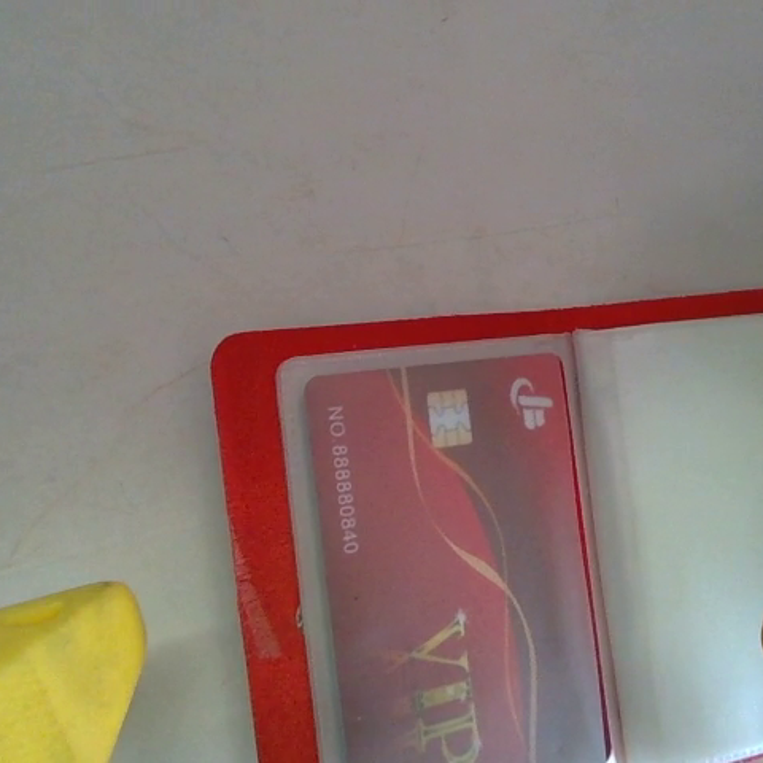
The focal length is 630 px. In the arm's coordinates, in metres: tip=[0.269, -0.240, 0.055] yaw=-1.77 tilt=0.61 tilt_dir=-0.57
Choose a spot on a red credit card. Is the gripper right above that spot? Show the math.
Red credit card: pixel (466, 660)
Spot straight below the gripper: (417, 579)
Offset right in the picture ≈ 0.009 m
Offset up in the picture ≈ -0.016 m
Picture right, in the arm's axes = (cos(yaw), sin(yaw)) = (cos(-1.77), sin(-1.77)) = (-0.198, -0.980)
Picture up, in the arm's axes = (-sin(yaw), cos(yaw)) = (0.980, -0.198)
Move = offset right * picture right + offset up * picture up = 0.009 * (-0.198, -0.980) + (-0.016) * (0.980, -0.198) = (-0.017, -0.006) m
New position = tip + move = (0.269, -0.240) + (-0.017, -0.006) = (0.252, -0.246) m
Distance to move = sqrt((-0.017)^2 + (-0.006)^2) = 0.018 m
Lined up (within 0.02 m)? 0.018 < 0.02, so yes
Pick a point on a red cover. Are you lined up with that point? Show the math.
Red cover: pixel (247, 358)
Spot straight below the gripper: (417, 579)
Offset right in the picture ≈ -0.032 m
Offset up in the picture ≈ 0.042 m
Picture right, in the arm's axes = (cos(yaw), sin(yaw)) = (cos(-1.77), sin(-1.77)) = (-0.198, -0.980)
Picture up, in the arm's axes = (-sin(yaw), cos(yaw)) = (0.980, -0.198)
Move = offset right * picture right + offset up * picture up = -0.032 * (-0.198, -0.980) + 0.042 * (0.980, -0.198) = (0.047, 0.023) m
New position = tip + move = (0.269, -0.240) + (0.047, 0.023) = (0.316, -0.217) m
Distance to move = sqrt(0.047^2 + 0.023^2) = 0.052 m
Lined up (within 0.02 m)? 0.052 >= 0.02, so no
